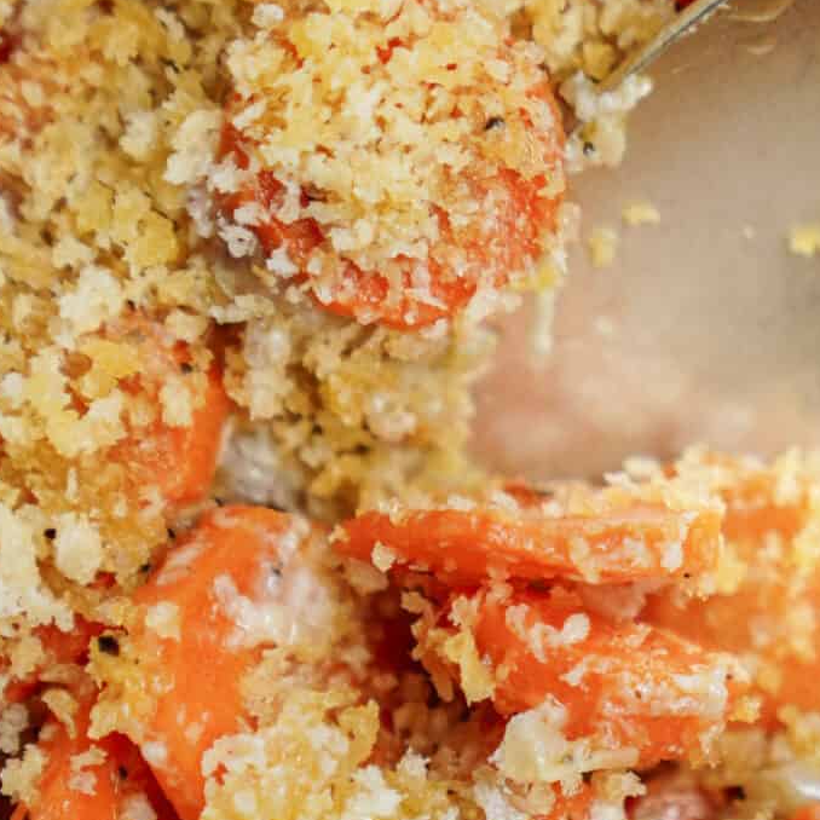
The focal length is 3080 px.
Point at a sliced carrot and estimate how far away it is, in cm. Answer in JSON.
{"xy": [550, 536], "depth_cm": 20.8}
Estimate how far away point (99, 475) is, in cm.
20.9
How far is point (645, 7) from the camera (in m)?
0.22
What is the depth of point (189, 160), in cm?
20.8
